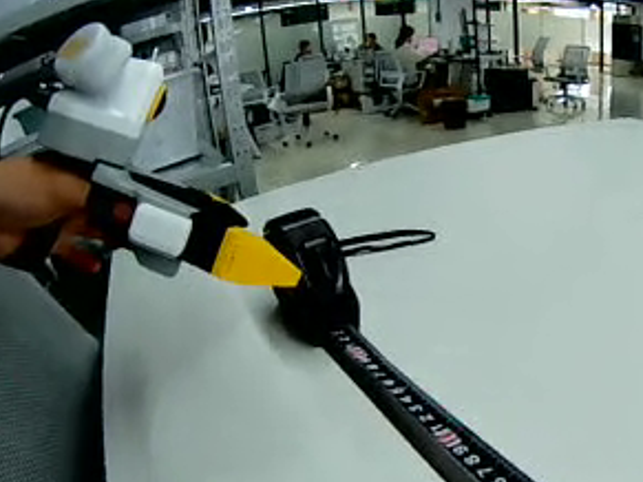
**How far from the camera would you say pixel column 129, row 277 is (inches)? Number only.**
21.4

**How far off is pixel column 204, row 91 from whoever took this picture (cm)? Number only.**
124.9

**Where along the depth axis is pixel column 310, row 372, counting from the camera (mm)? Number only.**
308

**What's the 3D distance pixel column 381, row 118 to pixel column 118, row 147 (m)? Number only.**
5.201

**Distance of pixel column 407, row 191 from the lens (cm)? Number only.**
61.5

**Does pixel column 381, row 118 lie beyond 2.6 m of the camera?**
Yes.

